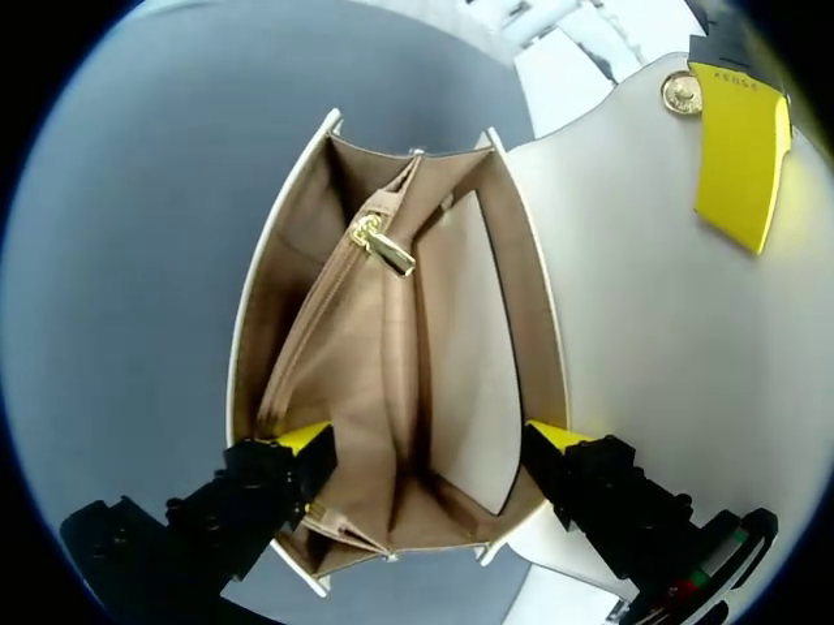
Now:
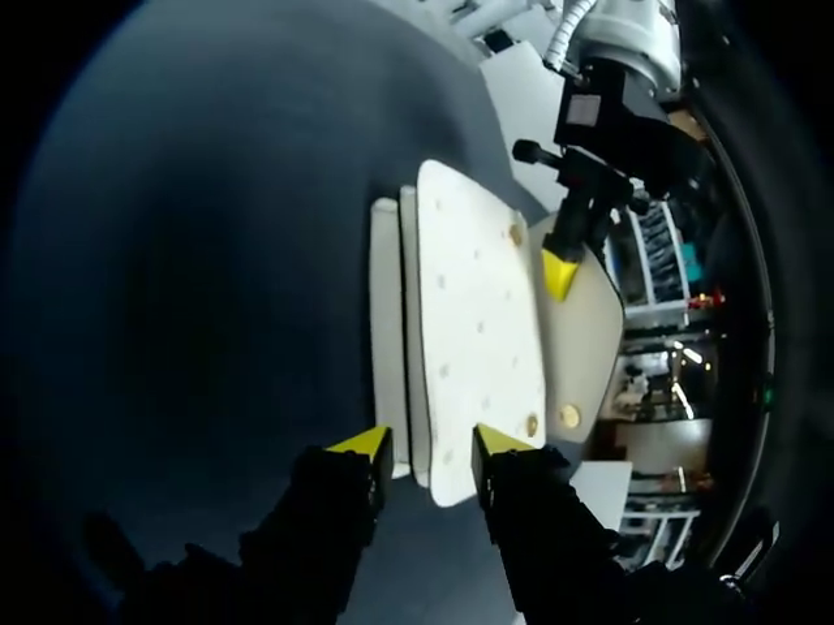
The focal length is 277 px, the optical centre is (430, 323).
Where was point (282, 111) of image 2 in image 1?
[243, 131]
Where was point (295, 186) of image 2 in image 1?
[241, 199]
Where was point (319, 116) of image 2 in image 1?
[279, 129]
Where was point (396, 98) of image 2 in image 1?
[379, 96]
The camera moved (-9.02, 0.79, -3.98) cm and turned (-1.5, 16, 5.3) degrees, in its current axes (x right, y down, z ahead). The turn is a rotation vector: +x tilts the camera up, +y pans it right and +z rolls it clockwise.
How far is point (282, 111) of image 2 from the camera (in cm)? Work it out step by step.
Same point in image 1: (243, 131)
Lens distortion: too large to triangulate
Estimated depth ≈ 12.8 cm
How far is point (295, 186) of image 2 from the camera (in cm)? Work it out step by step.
Same point in image 1: (241, 199)
Lens distortion: too large to triangulate
Estimated depth ≈ 13.9 cm
